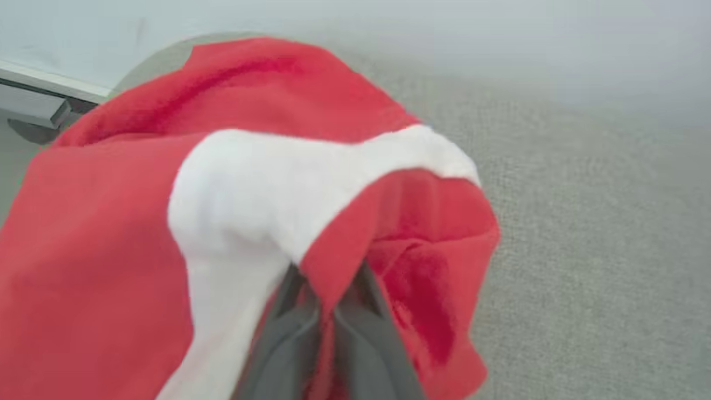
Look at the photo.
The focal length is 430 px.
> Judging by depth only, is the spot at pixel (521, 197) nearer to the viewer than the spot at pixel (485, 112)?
Yep
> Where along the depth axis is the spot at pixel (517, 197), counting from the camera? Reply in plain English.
About 0.191 m from the camera.
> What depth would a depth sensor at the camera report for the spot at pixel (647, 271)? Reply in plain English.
Somewhere near 0.177 m.
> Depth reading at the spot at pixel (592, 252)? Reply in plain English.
That's 0.179 m.
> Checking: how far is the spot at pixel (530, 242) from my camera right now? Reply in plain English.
The spot at pixel (530, 242) sits about 0.179 m away.
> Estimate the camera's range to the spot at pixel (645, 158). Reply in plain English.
Estimated at 0.215 m.
